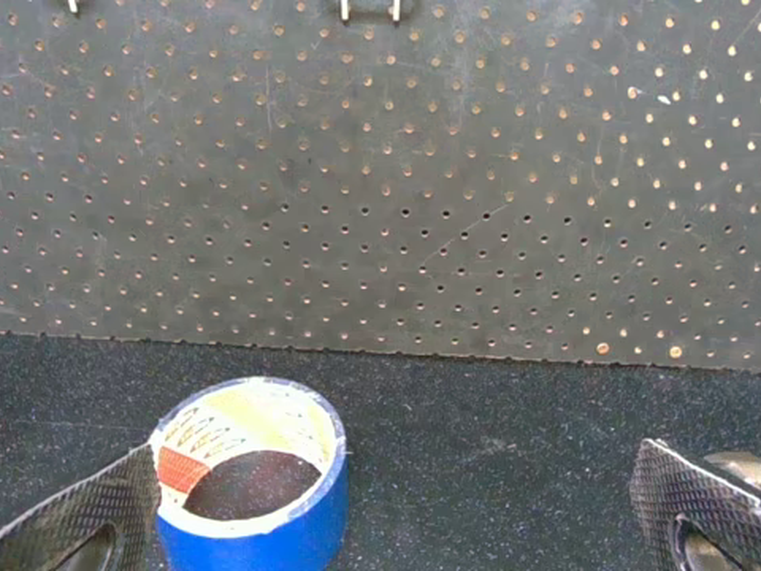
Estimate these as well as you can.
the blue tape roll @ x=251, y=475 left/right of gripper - left
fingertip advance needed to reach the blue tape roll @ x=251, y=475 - 12.3 centimeters
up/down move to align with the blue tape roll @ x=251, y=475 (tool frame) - down: 14.5 centimeters
